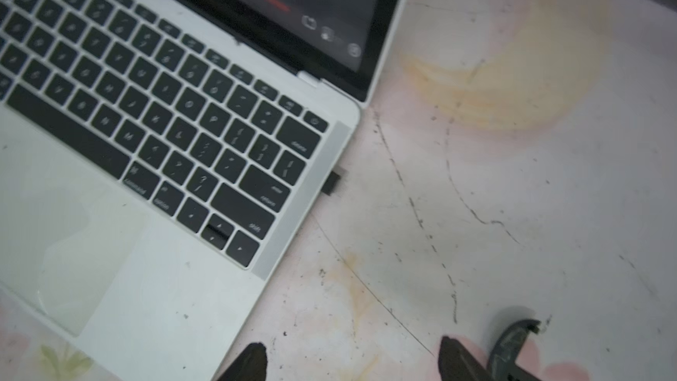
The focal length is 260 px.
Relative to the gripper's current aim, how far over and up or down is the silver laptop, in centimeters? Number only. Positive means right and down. [-11.7, -7.0]
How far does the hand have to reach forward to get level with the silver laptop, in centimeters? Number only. 11.7
